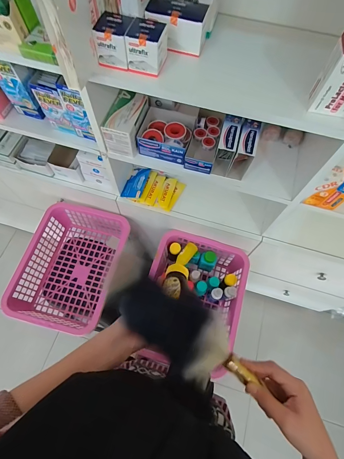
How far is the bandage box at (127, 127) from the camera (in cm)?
63.8
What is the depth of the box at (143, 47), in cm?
44.0
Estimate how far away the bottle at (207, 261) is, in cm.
95.3
